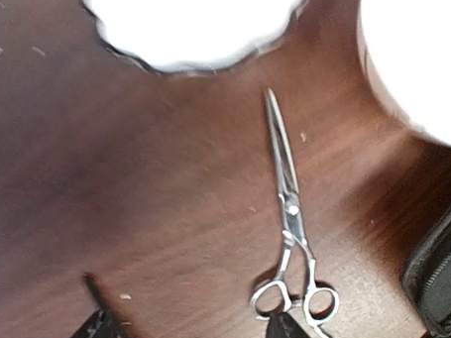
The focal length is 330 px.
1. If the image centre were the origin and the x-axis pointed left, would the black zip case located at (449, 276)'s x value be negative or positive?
negative
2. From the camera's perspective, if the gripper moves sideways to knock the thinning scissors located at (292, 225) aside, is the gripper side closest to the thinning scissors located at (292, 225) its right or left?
right
